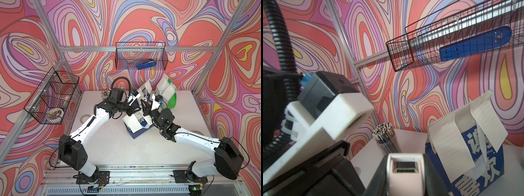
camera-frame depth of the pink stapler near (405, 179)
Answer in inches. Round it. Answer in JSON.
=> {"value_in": 3}
